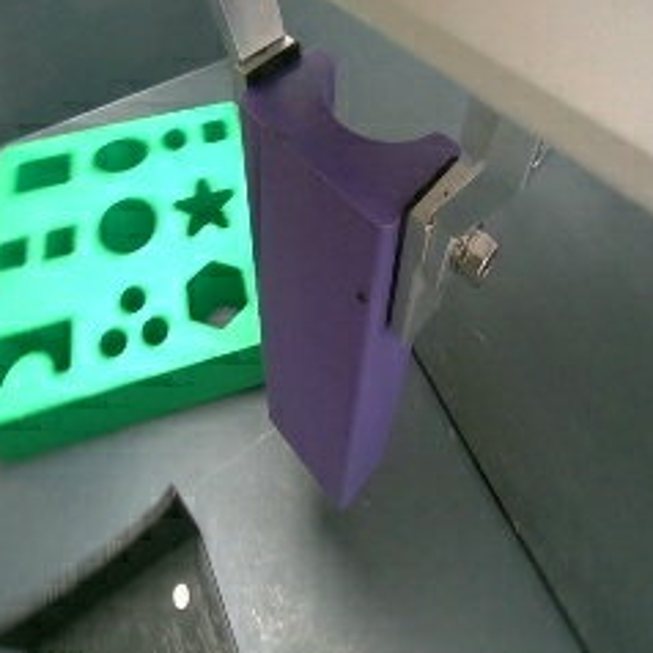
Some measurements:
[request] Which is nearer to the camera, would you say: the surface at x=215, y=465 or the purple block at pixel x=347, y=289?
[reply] The purple block at pixel x=347, y=289
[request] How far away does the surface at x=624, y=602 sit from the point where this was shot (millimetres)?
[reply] 276mm
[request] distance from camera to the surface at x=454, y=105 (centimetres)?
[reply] 36.5cm
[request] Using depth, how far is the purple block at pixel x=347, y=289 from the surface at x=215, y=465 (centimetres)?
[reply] 23.8cm
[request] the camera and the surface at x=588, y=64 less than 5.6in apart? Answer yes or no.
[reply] Yes
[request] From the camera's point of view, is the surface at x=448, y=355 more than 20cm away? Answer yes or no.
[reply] Yes
